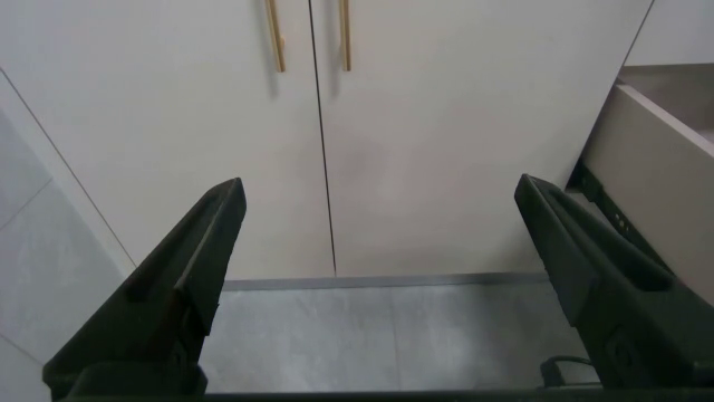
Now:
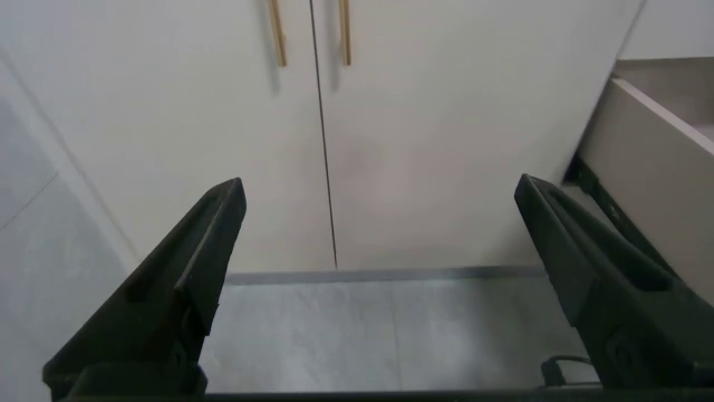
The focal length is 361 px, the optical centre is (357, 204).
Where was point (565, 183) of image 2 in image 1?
[568, 189]
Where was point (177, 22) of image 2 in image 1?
[174, 26]
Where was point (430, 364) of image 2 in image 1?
[430, 372]
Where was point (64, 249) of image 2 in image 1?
[57, 256]
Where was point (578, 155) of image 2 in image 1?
[582, 162]
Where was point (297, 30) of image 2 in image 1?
[296, 34]
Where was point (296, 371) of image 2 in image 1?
[294, 379]
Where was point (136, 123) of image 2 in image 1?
[132, 128]
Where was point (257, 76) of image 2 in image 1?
[255, 81]
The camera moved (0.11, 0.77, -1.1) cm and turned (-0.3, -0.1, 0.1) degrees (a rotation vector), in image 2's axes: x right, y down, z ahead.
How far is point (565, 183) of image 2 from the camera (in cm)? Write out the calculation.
Match in image 1: (568, 189)
Lens distortion: small
Corrected for the turn = (568, 189) rotated by (0.3, 0.1, -0.1) degrees = (569, 187)
Shift in x = 569 − 565 = 4 px, too small to triangulate
Depth ≈ 64.9 cm
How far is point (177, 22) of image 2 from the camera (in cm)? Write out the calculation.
Match in image 1: (174, 26)
Lens distortion: small
Corrected for the turn = (174, 26) rotated by (0.3, 0.1, -0.1) degrees = (174, 24)
Shift in x = 174 − 177 = -3 px, too small to triangulate
Depth ≈ 44.1 cm
